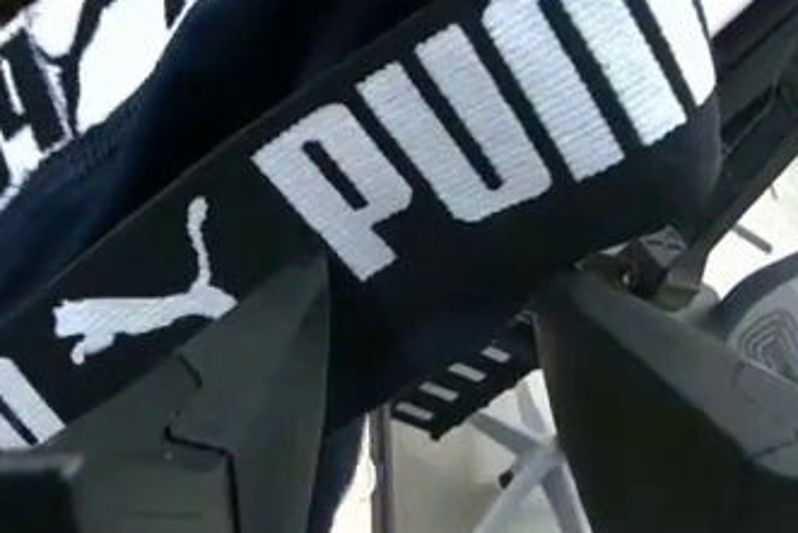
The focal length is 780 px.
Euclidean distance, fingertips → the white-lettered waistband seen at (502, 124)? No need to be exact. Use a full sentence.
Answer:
The Euclidean distance from the gripper fingertips to the white-lettered waistband seen at (502, 124) is 3 centimeters.
